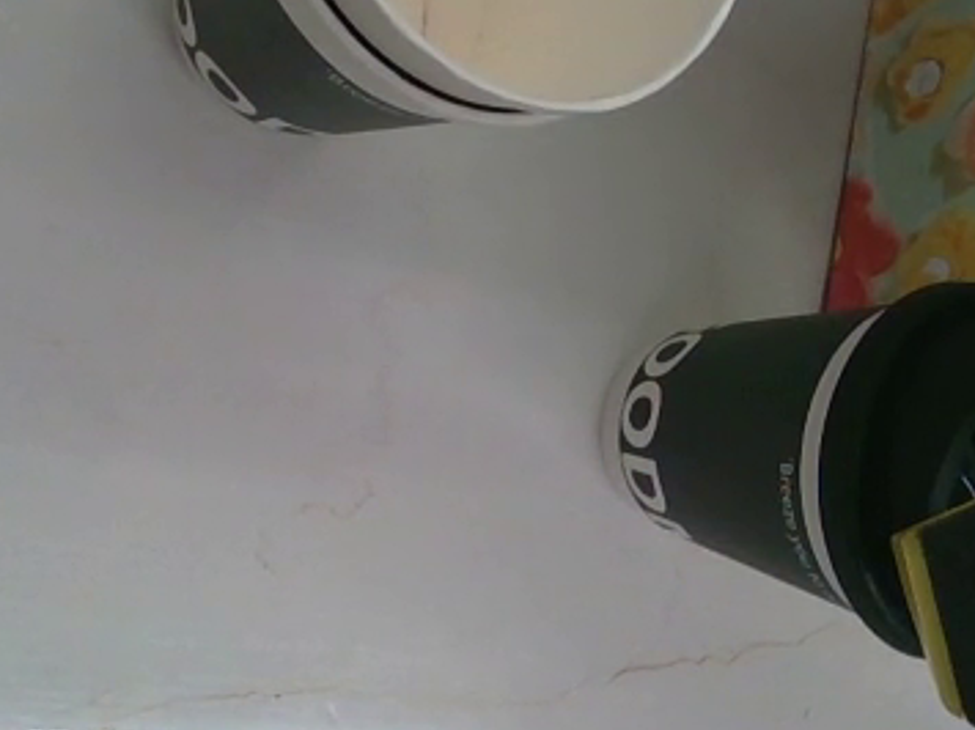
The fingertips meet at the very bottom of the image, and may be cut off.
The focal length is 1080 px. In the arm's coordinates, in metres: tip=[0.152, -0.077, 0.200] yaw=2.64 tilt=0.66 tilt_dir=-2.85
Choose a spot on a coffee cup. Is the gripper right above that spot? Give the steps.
Coffee cup: at (745, 459)
Spot straight below the gripper: (70, 469)
Gap right in the image ≈ 0.149 m
Gap up in the image ≈ 0.000 m
Image right, in the arm's axes = (cos(yaw), sin(yaw)) = (cos(2.64), sin(2.64)) = (-0.877, 0.481)
Image up, in the arm's axes = (-sin(yaw), cos(yaw)) = (-0.481, -0.877)
Move = gap right × image right + gap up × image up = 0.149 × (-0.877, 0.481) + 0.000 × (-0.481, -0.877) = (-0.131, 0.072) m
Target = tip + move = (0.152, -0.077) + (-0.131, 0.072) = (0.021, -0.005) m
Length of the move = √((-0.131)² + 0.072²) = 0.149 m
Lined up (within 0.02 m)? 0.149 ≥ 0.02, so no
